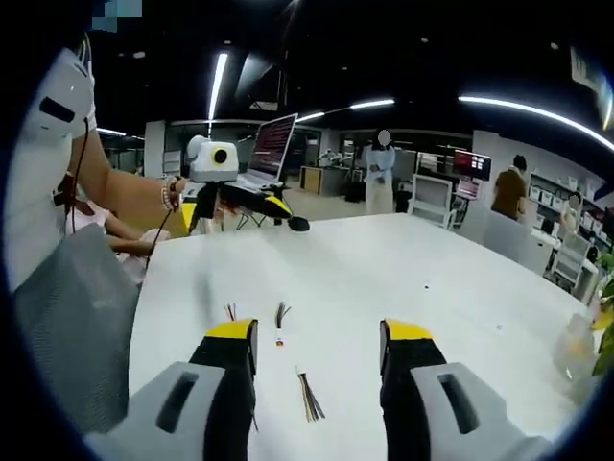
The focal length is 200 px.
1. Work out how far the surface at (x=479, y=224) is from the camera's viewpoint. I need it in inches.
About 92.3 in
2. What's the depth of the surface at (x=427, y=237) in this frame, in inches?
About 29.1 in
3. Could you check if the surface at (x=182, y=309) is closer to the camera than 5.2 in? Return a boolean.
False
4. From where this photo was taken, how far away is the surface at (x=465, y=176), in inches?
About 93.4 in
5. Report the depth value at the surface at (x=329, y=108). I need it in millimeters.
About 4529 mm
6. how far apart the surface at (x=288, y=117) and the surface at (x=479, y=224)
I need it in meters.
About 3.127 m
